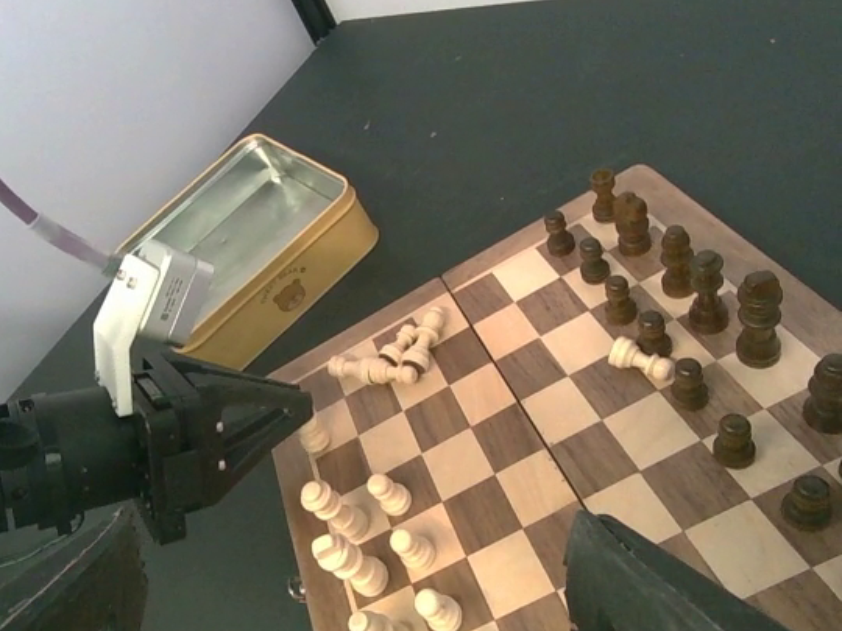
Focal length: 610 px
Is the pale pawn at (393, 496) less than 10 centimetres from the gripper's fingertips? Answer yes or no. no
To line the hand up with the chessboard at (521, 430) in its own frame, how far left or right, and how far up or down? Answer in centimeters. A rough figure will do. Move the gripper 9 centimetres right and 11 centimetres down.
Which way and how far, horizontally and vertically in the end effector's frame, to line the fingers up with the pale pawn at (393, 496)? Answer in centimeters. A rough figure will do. Aligning the claw with the pale pawn at (393, 496) in gripper coordinates takes 2 centimetres right and 13 centimetres down.
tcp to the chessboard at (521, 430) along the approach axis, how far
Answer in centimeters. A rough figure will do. Close to 19 centimetres.
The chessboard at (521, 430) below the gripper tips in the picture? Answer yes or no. No.
